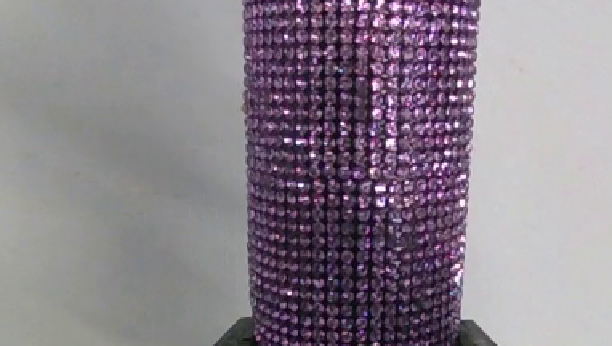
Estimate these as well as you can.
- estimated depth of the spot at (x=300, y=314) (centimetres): 11.1
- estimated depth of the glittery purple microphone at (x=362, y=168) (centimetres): 10.5
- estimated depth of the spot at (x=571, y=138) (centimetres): 18.9
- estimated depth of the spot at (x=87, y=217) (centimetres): 22.7
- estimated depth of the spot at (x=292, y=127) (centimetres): 10.8
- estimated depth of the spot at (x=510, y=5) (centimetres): 18.5
